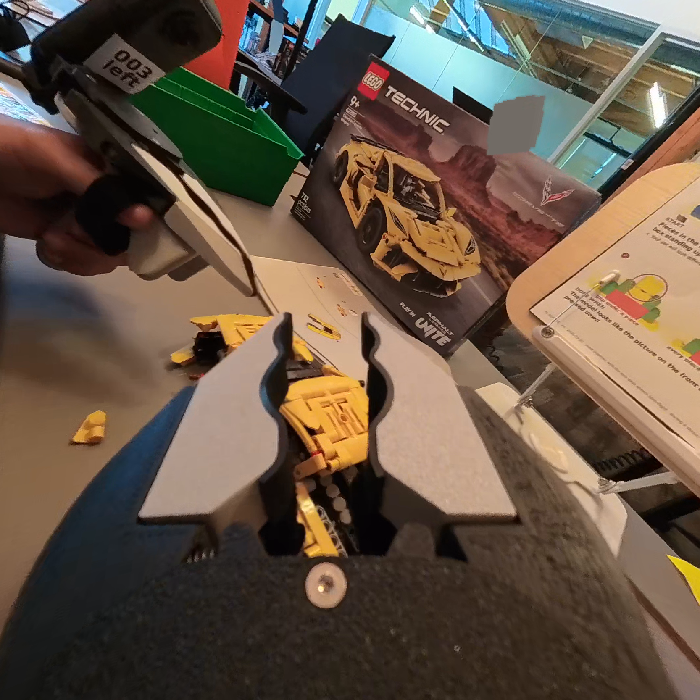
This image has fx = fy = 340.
[request] What's the range from the camera to pixel (569, 408)? Roughly is fine. Tell me briefly.
[reply] It's about 2.7 m away.
[request] Could you estimate how far pixel (547, 236) is from the camera? Roughly is fine. Tell me briefly.
[reply] Estimated at 0.4 m.
[request] Measure how far pixel (547, 236) and pixel (479, 87) are from each other. Roughly is fine. Tell me briefly.
[reply] Somewhere around 4.7 m.
[request] Guess how far pixel (443, 317) is from the lens. Roughly is fine. Tell me briefly.
[reply] I'd say 0.5 m.
[request] What's the camera depth reading for pixel (599, 59)? Roughly is fine. Tell me briefly.
[reply] The depth is 3.4 m.
[request] whether pixel (598, 46) is farther from the viewer than pixel (479, 87)
(Y/N)
[reply] N.
